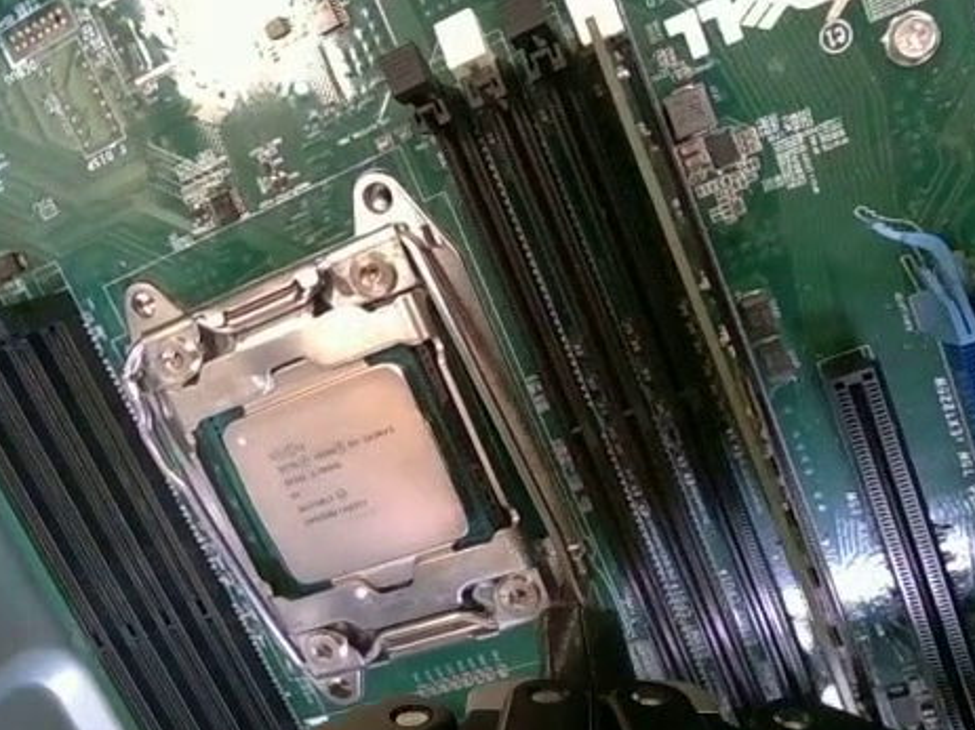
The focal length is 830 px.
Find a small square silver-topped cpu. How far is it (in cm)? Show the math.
Position in the image: (340, 463)
Edge pixels: (310, 391), (379, 563)
Span in the image = sqrt((379 - 310)^2 + (563 - 391)^2) = 185 px
True span ≈ 3.8 cm
Distance = focal length * true span / span in the image = 830 * 3.8 / 185 = 17.0 cm
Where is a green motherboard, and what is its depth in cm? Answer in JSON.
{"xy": [167, 104], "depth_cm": 15.9}
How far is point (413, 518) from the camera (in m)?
0.17
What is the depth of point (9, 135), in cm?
16.7
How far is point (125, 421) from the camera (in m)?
0.18
